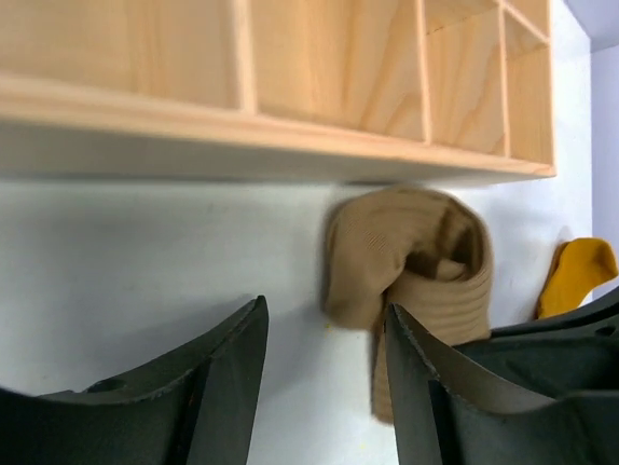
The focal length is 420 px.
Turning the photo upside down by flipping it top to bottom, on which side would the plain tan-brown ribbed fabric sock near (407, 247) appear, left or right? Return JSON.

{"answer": "right"}

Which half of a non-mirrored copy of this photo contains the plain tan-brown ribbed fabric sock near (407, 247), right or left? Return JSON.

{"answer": "right"}

